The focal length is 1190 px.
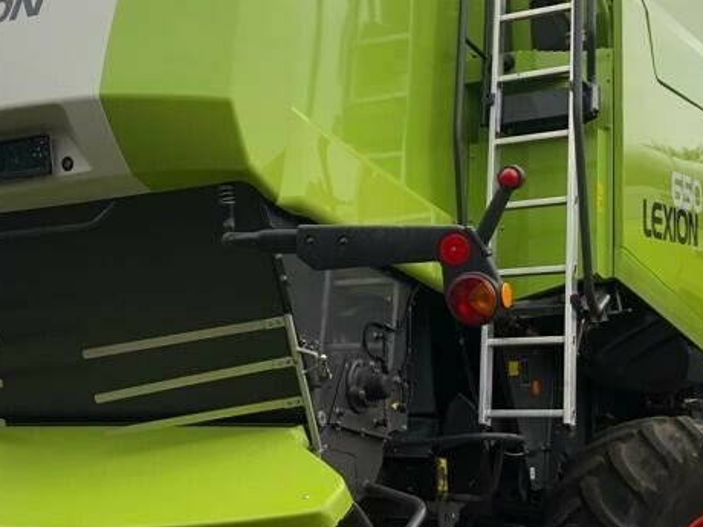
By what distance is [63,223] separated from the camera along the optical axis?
3.50m

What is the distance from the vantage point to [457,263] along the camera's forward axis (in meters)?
3.19

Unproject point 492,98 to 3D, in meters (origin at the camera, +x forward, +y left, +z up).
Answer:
(4.15, -0.48, 0.56)

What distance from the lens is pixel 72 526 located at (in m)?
3.16

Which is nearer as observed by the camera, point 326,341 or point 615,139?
point 326,341

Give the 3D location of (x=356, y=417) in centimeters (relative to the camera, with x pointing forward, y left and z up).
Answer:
(358, -1, -46)

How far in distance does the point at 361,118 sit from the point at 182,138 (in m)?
0.73

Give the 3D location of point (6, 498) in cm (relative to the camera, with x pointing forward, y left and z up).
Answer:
(345, 102, -70)

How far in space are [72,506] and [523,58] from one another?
2.22m

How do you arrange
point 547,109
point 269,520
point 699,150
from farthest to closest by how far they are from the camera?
point 699,150 > point 547,109 > point 269,520

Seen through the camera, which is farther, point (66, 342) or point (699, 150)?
point (699, 150)

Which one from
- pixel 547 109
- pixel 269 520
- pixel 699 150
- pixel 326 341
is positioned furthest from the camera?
pixel 699 150

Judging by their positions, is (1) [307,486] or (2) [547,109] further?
(2) [547,109]

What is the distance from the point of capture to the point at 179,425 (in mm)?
3571

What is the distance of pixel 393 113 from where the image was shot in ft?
12.5

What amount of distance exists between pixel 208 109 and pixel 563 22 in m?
1.72

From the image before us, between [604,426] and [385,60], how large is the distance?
81.0 inches

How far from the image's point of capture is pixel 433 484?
4081mm

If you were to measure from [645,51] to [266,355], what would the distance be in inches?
79.1

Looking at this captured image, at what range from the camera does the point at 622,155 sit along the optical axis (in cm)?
425

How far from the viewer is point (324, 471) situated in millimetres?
3165

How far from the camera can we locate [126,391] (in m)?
3.65

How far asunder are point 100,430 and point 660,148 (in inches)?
91.4
